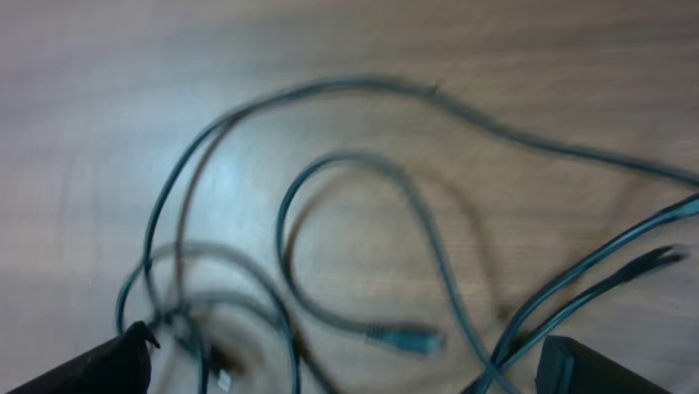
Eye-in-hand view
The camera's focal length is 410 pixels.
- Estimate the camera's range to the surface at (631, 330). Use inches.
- Approximately 8.4in.
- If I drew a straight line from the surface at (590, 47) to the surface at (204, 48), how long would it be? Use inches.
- Approximately 10.6in.
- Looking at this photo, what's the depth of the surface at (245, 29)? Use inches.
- Approximately 12.3in.
